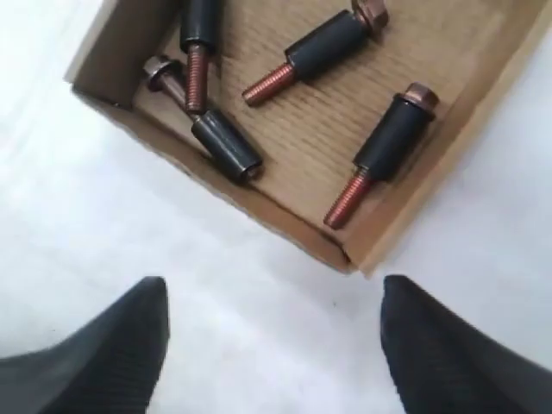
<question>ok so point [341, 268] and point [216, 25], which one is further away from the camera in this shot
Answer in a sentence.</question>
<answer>Depth comparison of point [341, 268] and point [216, 25]: the farther is point [216, 25].</answer>
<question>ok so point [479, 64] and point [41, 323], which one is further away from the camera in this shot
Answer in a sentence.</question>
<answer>Depth comparison of point [479, 64] and point [41, 323]: the farther is point [41, 323].</answer>
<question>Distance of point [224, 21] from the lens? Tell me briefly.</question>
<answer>By my estimate, point [224, 21] is 8.5 in from the camera.</answer>
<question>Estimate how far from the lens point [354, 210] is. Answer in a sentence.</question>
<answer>Seen from the camera, point [354, 210] lies at a depth of 8.0 in.</answer>
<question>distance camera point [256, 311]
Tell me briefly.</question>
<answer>Looking through the camera, point [256, 311] is about 8.5 in away.</answer>
